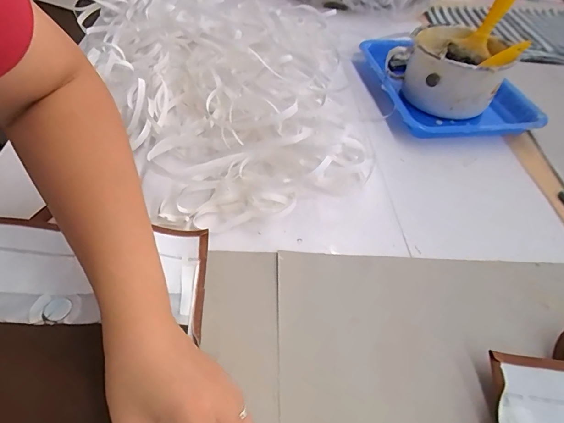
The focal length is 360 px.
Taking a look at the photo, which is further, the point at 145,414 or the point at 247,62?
the point at 247,62

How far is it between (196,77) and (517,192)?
0.448m

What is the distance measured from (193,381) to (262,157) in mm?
279

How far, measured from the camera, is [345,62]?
67.8 centimetres

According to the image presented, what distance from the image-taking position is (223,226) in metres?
0.380

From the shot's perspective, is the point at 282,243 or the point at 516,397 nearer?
the point at 516,397

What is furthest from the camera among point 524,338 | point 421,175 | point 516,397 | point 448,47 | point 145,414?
point 448,47

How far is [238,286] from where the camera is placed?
34.3 centimetres

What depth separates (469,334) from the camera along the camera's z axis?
0.305 meters

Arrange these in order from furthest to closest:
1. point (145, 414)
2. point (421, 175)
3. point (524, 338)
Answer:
point (421, 175) > point (524, 338) > point (145, 414)

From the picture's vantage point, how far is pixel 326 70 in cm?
66.8

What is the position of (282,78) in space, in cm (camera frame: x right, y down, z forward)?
(0.1, -17.2, 47.0)

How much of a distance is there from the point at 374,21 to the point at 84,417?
856 mm

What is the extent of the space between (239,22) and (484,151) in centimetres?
41.1

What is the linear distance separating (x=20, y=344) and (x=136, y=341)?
126 mm

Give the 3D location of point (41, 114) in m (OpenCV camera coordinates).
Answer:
(-0.179, -0.073, 0.271)

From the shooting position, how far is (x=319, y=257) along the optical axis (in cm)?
36.7

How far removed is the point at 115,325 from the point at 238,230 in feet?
0.571

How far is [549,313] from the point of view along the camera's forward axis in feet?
1.094

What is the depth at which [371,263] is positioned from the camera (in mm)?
363

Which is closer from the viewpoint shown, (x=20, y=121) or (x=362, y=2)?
(x=20, y=121)

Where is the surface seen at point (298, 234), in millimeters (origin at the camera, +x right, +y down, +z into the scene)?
(18, 24, 382)

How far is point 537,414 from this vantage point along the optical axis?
264 millimetres
